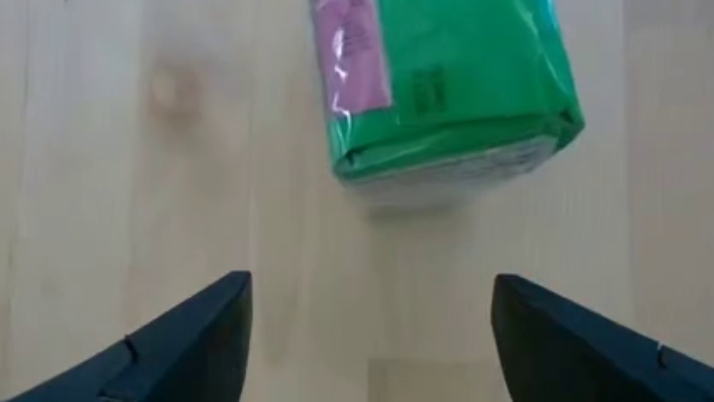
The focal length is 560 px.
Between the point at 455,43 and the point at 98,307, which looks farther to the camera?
the point at 98,307

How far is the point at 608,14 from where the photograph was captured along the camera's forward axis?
0.719 feet

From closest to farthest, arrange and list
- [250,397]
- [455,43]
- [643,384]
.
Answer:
[643,384], [455,43], [250,397]

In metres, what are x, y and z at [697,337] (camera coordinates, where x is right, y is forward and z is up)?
(0.123, 0.207, -0.049)

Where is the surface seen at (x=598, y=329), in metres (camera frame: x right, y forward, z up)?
(0.035, 0.082, -0.018)

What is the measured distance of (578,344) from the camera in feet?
0.256

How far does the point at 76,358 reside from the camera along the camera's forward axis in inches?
8.04

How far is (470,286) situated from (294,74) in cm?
10.5

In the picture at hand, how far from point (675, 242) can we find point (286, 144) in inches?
5.87

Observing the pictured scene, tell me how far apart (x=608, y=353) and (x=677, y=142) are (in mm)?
170

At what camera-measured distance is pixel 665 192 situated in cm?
21.2

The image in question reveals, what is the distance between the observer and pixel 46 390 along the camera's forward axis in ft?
0.193

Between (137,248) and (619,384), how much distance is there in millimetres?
182

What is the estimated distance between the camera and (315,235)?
20.9 cm

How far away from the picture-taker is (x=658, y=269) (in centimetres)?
20.9

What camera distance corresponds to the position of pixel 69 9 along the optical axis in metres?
0.218

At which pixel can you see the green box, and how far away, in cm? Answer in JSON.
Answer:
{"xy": [441, 14], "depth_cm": 8.7}

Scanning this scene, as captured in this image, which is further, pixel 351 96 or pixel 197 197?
pixel 197 197
